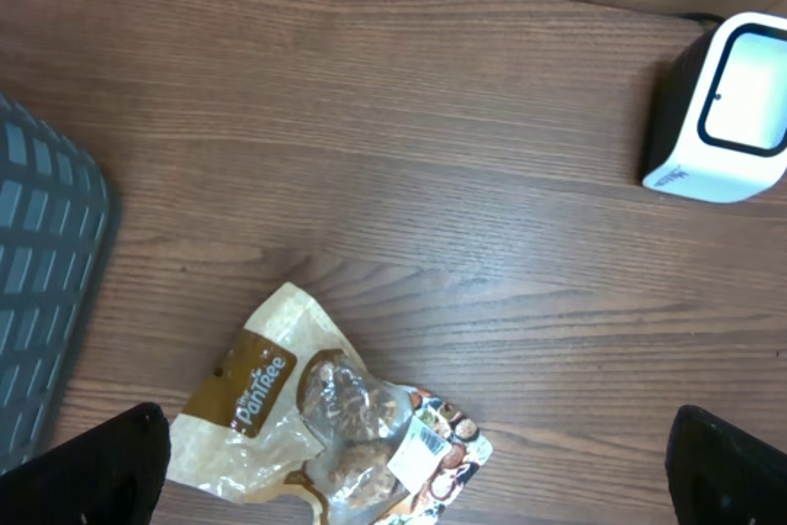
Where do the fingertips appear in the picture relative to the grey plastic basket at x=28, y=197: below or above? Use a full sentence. The fingertips appear below the grey plastic basket at x=28, y=197 in the picture.
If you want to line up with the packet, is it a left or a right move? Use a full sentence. To grasp the packet, the jaws have to slide left.
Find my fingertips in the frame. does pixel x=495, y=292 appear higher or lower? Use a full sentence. Pixel x=495, y=292 is higher in the frame.
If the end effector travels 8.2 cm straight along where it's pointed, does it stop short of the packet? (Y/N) Y.
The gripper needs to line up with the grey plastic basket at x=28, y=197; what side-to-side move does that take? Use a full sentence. Taken left-right from the claw, the grey plastic basket is located 21.9 cm to the left.
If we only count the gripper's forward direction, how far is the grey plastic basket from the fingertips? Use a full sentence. The gripper's remaining advance to be level with the grey plastic basket is 18.6 cm.
